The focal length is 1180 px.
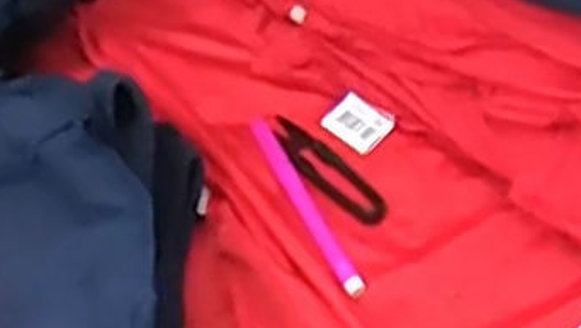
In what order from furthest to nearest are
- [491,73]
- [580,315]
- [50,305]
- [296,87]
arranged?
[296,87] → [491,73] → [580,315] → [50,305]

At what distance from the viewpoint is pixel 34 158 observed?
51.3 centimetres

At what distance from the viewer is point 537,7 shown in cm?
58.9

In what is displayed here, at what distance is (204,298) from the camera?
0.57 m

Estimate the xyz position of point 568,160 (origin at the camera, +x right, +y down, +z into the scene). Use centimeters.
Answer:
(13.4, -0.2, 57.0)

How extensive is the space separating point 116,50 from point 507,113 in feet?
0.78

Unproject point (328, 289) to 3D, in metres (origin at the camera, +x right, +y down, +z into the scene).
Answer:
(0.019, 0.061, 0.572)

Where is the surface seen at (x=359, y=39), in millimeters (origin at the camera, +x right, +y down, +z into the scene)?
(40, -71, 680)

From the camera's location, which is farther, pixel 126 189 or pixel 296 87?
pixel 296 87

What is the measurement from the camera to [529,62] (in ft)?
1.92

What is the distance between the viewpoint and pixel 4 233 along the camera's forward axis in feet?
1.65

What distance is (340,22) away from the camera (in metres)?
0.69

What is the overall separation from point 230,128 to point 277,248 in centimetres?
9.8

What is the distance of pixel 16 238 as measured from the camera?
500 mm

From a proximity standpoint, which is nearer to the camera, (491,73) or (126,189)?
(126,189)

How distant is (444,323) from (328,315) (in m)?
0.06

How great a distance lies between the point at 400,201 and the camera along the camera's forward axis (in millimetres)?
629

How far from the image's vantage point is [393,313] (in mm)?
562

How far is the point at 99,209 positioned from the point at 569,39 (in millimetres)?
241

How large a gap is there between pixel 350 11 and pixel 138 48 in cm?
12.9

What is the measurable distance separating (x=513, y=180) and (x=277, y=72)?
15.6 centimetres

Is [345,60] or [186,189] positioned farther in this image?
[345,60]

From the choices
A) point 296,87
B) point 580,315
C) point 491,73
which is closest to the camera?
point 580,315
